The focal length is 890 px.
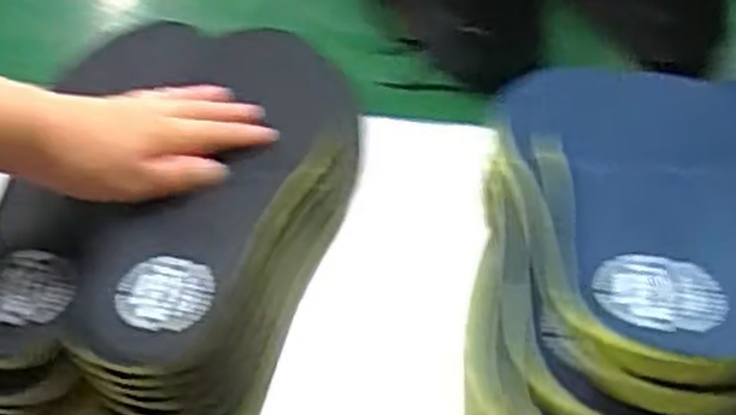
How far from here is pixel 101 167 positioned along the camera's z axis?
1.433 feet

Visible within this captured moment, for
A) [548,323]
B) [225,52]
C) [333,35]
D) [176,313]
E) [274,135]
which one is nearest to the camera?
[548,323]

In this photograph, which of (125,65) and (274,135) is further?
(125,65)

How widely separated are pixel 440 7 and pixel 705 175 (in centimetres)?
28.9

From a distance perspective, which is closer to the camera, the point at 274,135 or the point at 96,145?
the point at 96,145

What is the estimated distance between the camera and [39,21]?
0.727 metres

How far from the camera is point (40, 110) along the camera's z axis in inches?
17.00

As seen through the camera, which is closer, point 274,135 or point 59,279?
point 59,279

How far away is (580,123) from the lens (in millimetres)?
442

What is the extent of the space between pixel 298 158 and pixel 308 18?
21.7cm

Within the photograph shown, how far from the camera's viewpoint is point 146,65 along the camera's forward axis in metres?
0.593

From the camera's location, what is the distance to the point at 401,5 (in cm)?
66.4

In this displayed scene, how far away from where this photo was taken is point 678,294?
307 mm

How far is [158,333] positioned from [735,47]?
0.473 meters

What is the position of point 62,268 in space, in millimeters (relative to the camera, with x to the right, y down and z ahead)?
(-157, 31, 470)

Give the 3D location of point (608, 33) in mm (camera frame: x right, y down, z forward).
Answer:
(175, -127, 640)

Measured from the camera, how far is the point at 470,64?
2.108 feet

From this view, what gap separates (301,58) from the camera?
1.929 feet

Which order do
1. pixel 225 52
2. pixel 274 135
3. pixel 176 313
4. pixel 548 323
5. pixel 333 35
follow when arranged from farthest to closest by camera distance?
pixel 333 35 → pixel 225 52 → pixel 274 135 → pixel 176 313 → pixel 548 323

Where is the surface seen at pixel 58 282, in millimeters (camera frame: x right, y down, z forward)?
(-157, 38, 463)

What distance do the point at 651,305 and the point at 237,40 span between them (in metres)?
0.367

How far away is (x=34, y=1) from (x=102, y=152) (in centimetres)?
35.7

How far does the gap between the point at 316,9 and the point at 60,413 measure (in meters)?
0.363
